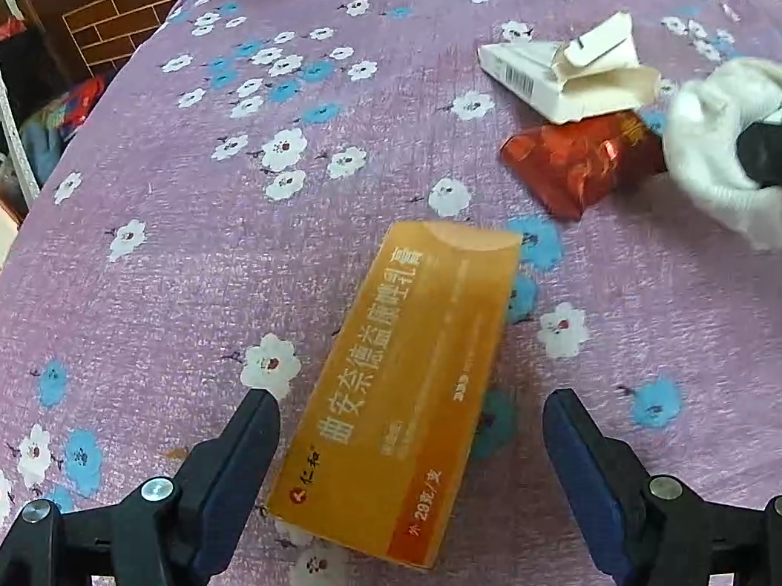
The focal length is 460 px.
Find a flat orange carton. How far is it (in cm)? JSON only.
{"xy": [408, 384], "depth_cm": 12.2}
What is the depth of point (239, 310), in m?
0.170
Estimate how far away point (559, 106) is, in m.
0.165
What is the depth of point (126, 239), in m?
0.197
